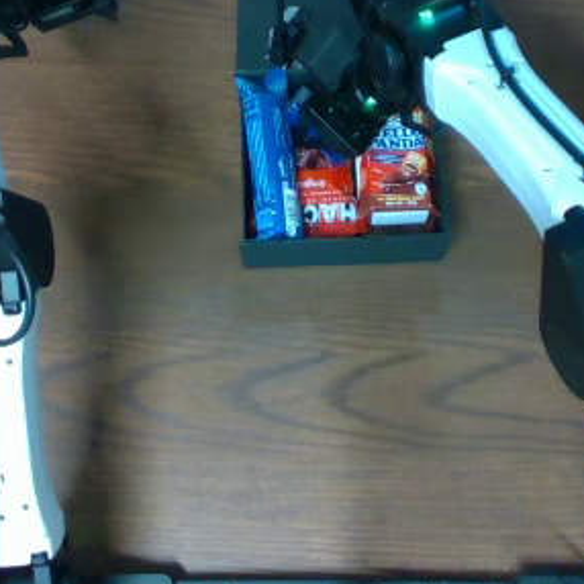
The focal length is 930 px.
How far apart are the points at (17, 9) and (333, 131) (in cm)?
27.8
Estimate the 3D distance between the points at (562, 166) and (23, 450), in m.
0.423
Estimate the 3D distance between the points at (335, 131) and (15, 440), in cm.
36.0
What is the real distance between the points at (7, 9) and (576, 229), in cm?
49.4
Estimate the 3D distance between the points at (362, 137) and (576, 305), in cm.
33.8
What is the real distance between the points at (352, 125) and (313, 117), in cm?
3.6
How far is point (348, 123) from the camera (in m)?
0.814
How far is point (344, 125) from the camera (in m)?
0.812
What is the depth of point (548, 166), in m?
0.557
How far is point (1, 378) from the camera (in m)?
0.659
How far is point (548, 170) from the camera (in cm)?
55.6
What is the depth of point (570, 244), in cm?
51.2
